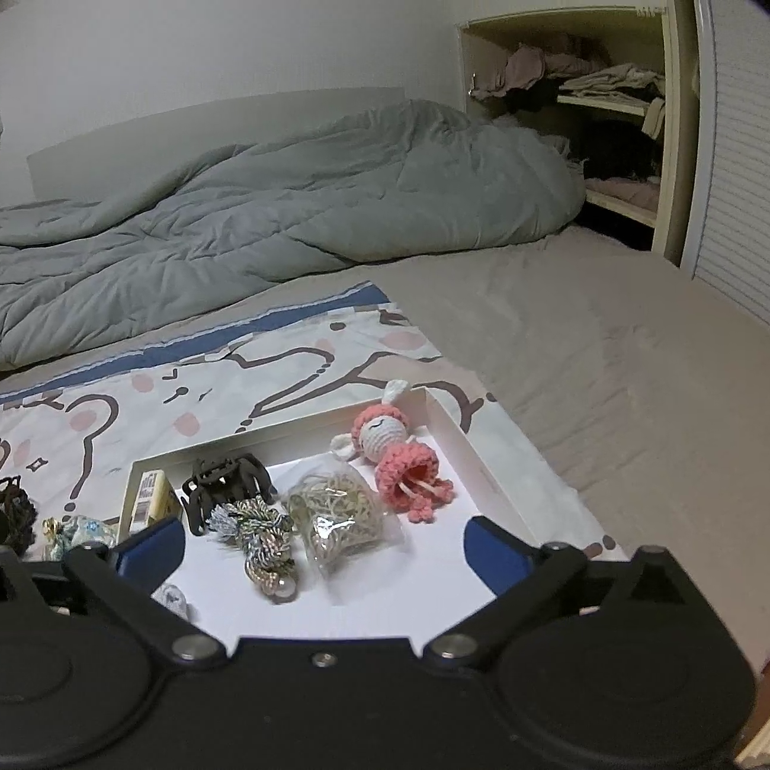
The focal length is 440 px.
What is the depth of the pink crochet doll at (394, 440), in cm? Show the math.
Real size ≈ 11.4 cm
Edge pixels: (363, 410), (452, 498)
Size in pixels = √((452 - 363)² + (498 - 410)²) = 125 px
Depth = focal length × real size / size in pixels = 440 × 11.4 / 125 = 40.1 cm
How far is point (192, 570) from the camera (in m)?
0.36
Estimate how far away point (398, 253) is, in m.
0.85
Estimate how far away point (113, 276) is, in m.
0.76
